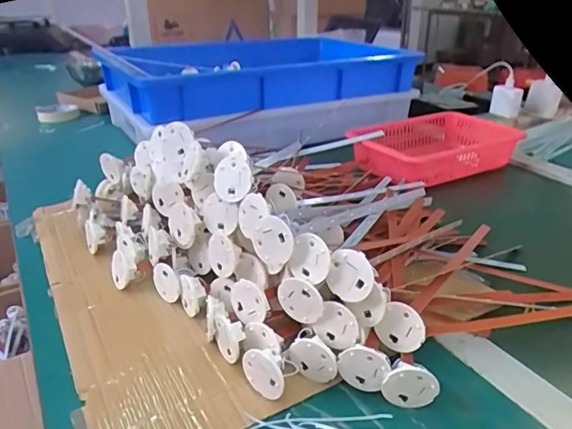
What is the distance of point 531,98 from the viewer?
895 mm

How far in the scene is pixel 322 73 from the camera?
81.8 centimetres

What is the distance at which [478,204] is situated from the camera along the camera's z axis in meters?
0.711

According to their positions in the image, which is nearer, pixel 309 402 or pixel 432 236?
pixel 309 402

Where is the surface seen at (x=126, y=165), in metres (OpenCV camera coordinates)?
(-0.198, -0.061, 0.597)

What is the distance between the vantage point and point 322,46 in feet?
3.759

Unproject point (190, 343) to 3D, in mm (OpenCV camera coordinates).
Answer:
(-82, 111, 414)

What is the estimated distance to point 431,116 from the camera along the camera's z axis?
84.9 cm

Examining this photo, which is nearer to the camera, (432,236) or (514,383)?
(514,383)

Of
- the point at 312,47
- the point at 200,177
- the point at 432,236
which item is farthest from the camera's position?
the point at 312,47

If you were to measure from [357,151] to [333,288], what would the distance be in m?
0.428

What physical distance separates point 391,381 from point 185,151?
0.862 feet

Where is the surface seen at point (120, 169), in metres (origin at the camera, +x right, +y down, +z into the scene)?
(-0.202, -0.055, 0.588)

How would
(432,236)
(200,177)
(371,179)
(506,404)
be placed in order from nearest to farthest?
1. (506,404)
2. (200,177)
3. (432,236)
4. (371,179)

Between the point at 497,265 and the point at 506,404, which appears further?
the point at 497,265

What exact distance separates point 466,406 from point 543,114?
728 mm

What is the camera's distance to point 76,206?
53.4 centimetres

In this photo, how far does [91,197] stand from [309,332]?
31.3 centimetres

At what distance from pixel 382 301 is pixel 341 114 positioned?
554 mm

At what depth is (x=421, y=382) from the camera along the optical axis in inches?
13.11

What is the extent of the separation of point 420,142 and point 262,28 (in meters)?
0.748

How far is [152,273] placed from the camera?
465mm

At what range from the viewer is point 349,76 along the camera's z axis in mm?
832
